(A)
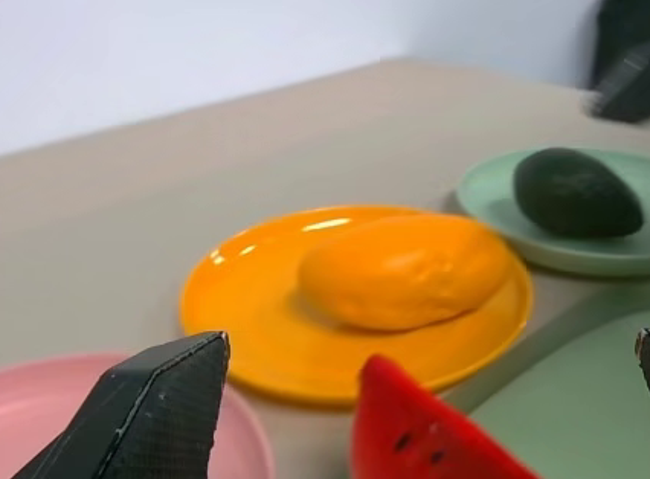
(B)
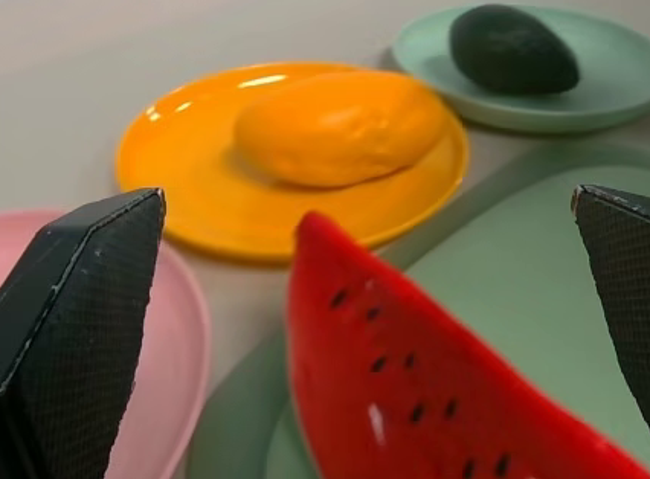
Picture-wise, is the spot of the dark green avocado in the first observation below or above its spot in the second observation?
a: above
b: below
b
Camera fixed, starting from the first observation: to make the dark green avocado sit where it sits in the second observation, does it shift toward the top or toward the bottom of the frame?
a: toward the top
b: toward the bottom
a
